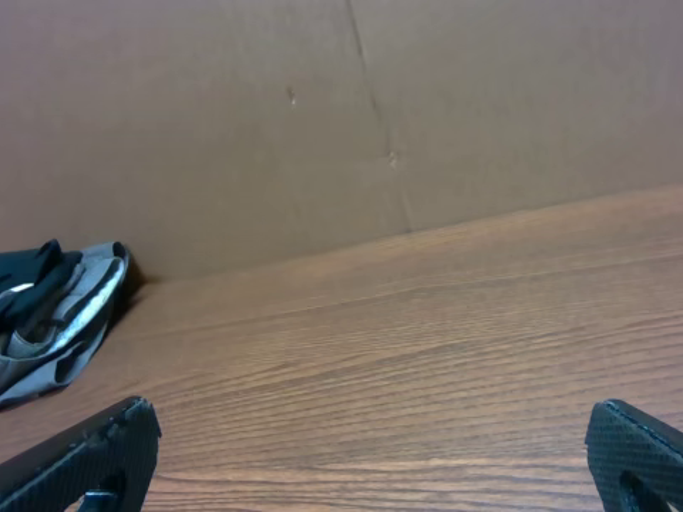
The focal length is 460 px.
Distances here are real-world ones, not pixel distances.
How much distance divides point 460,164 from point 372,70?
15.8 cm

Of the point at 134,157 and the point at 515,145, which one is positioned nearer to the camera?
the point at 515,145

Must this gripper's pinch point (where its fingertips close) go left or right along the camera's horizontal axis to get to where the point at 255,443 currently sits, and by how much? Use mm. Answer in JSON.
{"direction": "left", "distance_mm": 74}

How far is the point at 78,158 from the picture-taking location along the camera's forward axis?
2.263 feet

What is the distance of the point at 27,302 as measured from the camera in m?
0.588

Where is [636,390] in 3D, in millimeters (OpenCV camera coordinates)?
(196, 90, 293)

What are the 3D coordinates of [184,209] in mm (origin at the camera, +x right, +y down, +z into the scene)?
(-231, -68, 697)

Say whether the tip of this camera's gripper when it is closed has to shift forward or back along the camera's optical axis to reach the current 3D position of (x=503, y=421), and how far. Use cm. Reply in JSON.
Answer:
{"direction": "forward", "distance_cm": 21.4}

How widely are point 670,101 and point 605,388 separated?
0.378 meters

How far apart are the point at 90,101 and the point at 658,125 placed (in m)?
0.719

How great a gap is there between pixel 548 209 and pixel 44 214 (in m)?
0.752

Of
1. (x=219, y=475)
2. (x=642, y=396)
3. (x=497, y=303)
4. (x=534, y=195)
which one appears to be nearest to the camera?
(x=642, y=396)

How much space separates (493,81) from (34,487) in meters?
0.560

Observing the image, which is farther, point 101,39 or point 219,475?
point 101,39

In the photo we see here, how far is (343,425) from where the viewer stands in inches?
13.95

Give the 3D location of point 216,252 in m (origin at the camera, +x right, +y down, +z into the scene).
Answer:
(-0.190, -0.005, 0.723)

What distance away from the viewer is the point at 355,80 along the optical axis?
0.557 m

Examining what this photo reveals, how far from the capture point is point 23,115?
674mm

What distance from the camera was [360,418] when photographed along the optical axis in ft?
1.169

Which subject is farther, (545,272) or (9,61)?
(9,61)

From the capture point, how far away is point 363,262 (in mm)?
601

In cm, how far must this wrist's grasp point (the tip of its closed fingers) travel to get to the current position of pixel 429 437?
24.7

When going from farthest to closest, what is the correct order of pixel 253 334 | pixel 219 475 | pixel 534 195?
1. pixel 534 195
2. pixel 253 334
3. pixel 219 475

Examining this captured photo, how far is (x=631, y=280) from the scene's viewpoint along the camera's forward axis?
1.289ft

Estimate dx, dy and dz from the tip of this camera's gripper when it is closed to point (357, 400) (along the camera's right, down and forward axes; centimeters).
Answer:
(0.8, 8.3, 28.1)

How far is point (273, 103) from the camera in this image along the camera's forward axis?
1.940ft

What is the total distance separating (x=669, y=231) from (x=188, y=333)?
1.805 ft
